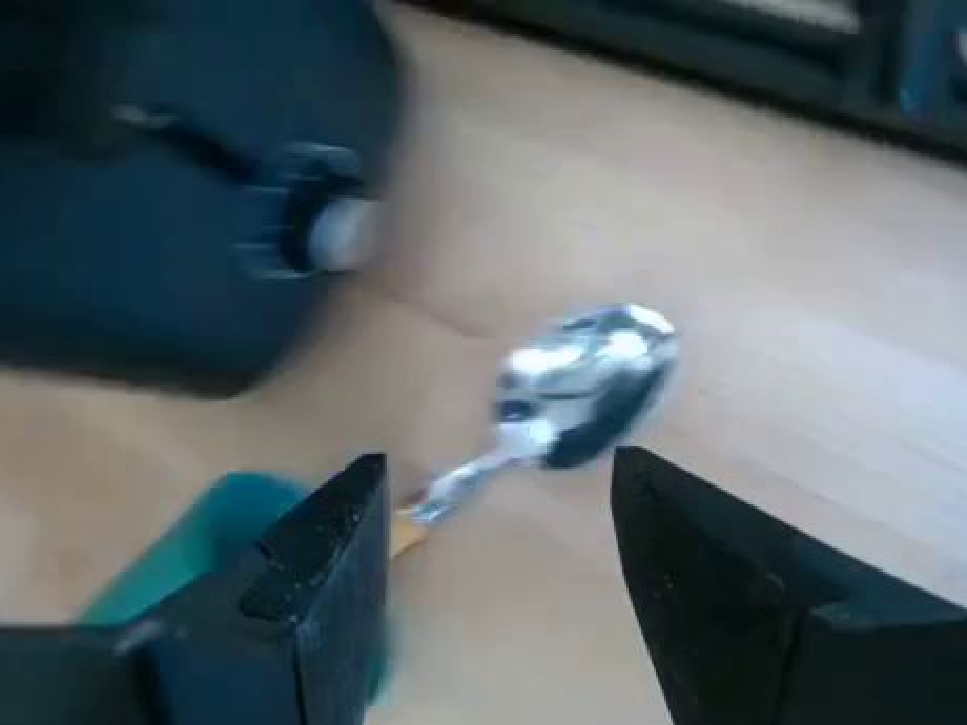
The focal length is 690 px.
### Turning the image 90 degrees clockwise, in which half would the toaster seen at [30, 171] land, top or bottom?
top

### Approaching the toaster seen at [30, 171] to sweep it over to the blurred spoon seen at [566, 400]: come at it from the right or left, in camera terms?
left

### Using a depth slice that isolates whichever of the toaster seen at [30, 171] and the blurred spoon seen at [566, 400] is nearer, would the slice exclude the blurred spoon seen at [566, 400]?
yes

### First claim: the toaster seen at [30, 171] is closer to the camera than the blurred spoon seen at [566, 400]. Second claim: the blurred spoon seen at [566, 400] is closer to the camera than the toaster seen at [30, 171]. Which should be accepted, the second claim or the first claim?
the first claim

